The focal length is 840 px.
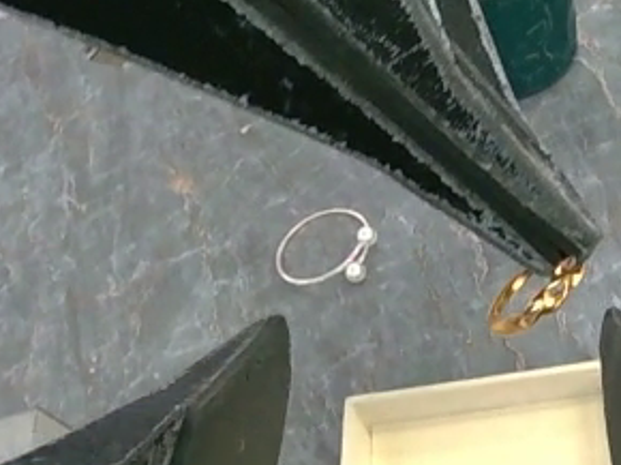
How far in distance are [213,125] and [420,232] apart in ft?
0.64

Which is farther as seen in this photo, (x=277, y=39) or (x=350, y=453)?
(x=350, y=453)

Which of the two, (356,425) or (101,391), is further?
(101,391)

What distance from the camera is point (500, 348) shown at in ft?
1.35

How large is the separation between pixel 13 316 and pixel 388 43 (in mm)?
496

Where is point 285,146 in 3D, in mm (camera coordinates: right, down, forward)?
(-14, -56, 559)

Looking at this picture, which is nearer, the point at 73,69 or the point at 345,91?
the point at 345,91

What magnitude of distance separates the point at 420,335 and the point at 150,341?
16.3 cm

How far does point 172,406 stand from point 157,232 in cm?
45.8

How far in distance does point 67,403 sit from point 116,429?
0.42m

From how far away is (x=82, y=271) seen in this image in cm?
56.3

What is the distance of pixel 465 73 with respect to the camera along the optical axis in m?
0.13

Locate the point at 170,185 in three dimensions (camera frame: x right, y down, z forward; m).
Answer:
(-0.090, -0.031, 0.580)

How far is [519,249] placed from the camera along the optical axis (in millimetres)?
133

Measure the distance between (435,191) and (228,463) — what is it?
0.05m

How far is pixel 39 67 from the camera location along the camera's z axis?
730 mm

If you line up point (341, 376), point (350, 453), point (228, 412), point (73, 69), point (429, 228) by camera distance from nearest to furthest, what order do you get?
1. point (228, 412)
2. point (350, 453)
3. point (341, 376)
4. point (429, 228)
5. point (73, 69)

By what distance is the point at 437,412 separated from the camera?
394 mm

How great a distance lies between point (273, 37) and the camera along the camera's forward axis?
0.365 feet

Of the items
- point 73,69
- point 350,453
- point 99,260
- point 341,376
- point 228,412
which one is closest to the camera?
point 228,412

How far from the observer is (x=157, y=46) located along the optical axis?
111 mm

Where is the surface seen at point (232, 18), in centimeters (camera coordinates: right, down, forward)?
(-1.0, -2.7, 10.9)

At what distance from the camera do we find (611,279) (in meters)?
0.41
